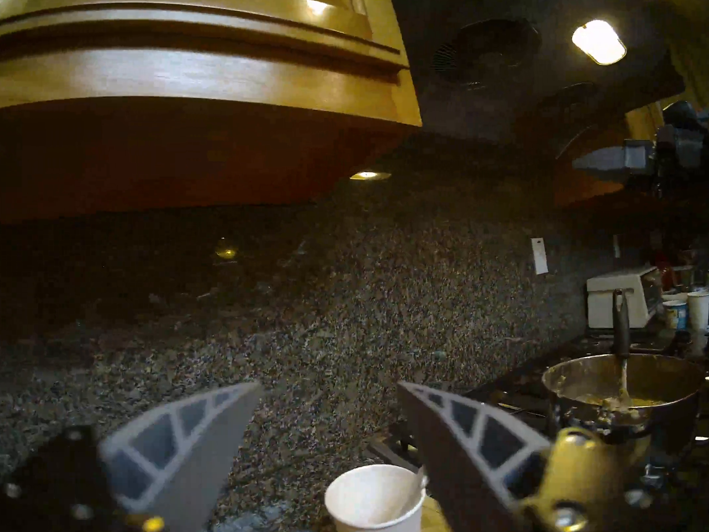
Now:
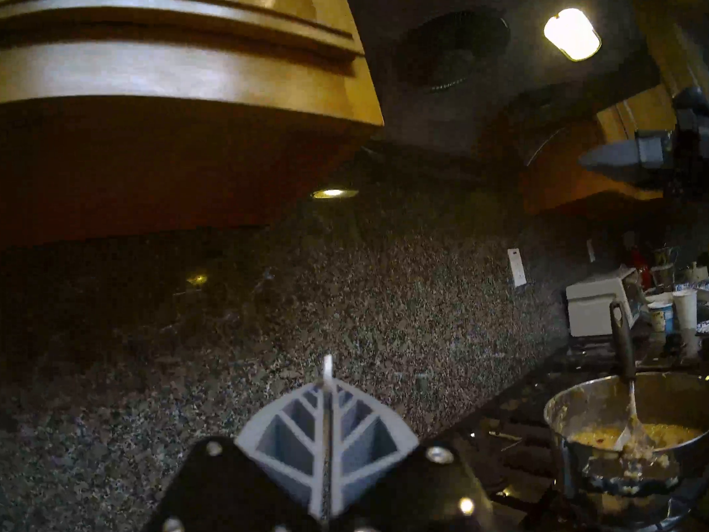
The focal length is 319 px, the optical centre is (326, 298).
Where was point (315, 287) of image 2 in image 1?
[351, 261]
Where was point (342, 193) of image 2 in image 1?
[376, 175]
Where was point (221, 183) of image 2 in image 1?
[282, 168]
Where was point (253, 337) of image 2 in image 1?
[296, 300]
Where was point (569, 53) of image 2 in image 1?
[597, 58]
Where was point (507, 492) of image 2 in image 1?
hidden
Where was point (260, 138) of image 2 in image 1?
[321, 134]
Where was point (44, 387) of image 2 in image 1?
[120, 330]
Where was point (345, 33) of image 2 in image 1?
[394, 49]
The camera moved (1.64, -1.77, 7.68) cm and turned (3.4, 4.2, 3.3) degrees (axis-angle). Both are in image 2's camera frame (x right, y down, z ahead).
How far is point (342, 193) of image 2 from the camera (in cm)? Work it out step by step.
In image 1: (376, 175)
Lens distortion: small
Without the rotation = (376, 175) rotated by (-3.4, -4.2, -3.3) degrees = (345, 195)
Disparity in x = 345 − 342 = 3 px, too small to triangulate
Depth by eye ≈ 60.6 cm
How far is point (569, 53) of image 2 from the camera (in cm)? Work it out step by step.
In image 1: (597, 58)
Lens distortion: too large to triangulate
Depth by eye ≈ 47.9 cm
